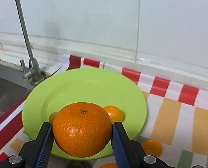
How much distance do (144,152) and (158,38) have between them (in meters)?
0.284

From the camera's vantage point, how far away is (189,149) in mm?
241

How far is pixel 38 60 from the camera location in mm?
458

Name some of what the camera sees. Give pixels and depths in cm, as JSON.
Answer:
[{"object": "striped cloth", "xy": [206, 125], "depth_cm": 27.5}]

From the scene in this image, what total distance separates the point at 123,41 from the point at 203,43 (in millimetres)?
166

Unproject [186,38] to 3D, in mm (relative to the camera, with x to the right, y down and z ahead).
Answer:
(158, -85, 298)

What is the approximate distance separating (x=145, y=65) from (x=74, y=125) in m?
0.279

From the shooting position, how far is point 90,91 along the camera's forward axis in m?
0.343

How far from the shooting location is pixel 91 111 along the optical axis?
0.112 m

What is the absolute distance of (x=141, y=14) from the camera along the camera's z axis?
12.16 inches

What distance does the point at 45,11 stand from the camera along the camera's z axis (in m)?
0.389

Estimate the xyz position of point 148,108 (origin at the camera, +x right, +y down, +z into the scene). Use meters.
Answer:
(0.082, 0.046, 0.315)

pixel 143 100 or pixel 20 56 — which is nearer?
pixel 143 100

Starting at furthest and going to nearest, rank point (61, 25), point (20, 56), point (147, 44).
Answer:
point (20, 56)
point (61, 25)
point (147, 44)

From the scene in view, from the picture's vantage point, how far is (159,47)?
1.097 ft

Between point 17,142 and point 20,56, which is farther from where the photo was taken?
point 20,56

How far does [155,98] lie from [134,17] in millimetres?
164

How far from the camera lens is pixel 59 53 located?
434mm
